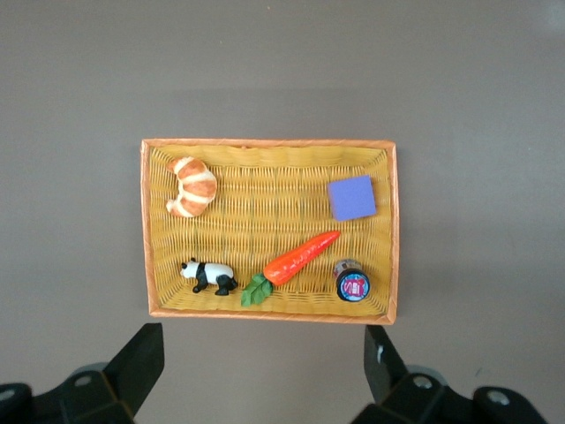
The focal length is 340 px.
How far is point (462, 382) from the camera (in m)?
0.599
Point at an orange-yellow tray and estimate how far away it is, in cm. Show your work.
Pixel: (264, 142)
Opposite edges: (143, 230), (399, 232)
Apparent span = √((399 - 143)² + (232 - 230)²) = 256 px
True span ≈ 39.9 cm
Distance = focal length × true span / apparent span = 340 × 39.9 / 256 = 53.0 cm
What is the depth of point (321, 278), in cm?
59.1
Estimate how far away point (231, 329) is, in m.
0.612
